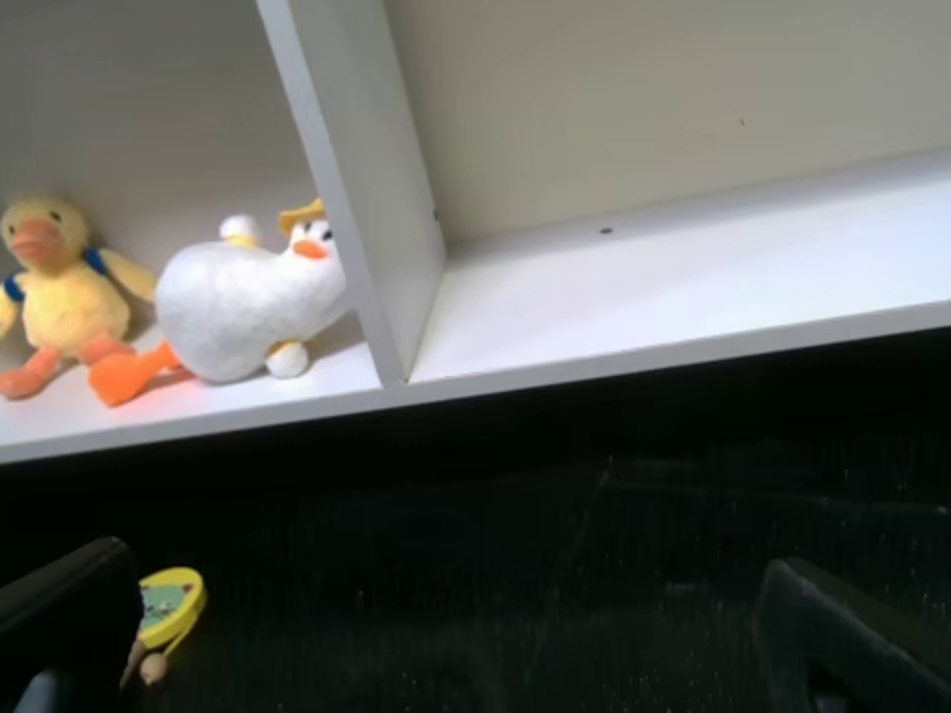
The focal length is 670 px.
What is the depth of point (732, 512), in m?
0.317
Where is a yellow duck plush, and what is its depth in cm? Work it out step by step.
Position in the image: (64, 297)
Opposite edges: (47, 382), (85, 224)
Size in pixels = √((85 − 47)² + (382 − 224)²) = 163 px
Real size ≈ 10.9 cm
Distance = focal length × real size ÷ size in pixels = 670 × 10.9 ÷ 163 = 44.8 cm
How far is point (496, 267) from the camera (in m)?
0.432
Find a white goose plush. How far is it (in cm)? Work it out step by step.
Position in the image: (248, 299)
Opposite edges: (200, 245), (227, 381)
Size in pixels = √((227 − 200)² + (381 − 245)²) = 139 px
Real size ≈ 7.4 cm
Distance = focal length × real size ÷ size in pixels = 670 × 7.4 ÷ 139 = 35.7 cm
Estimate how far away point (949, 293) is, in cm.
27.9
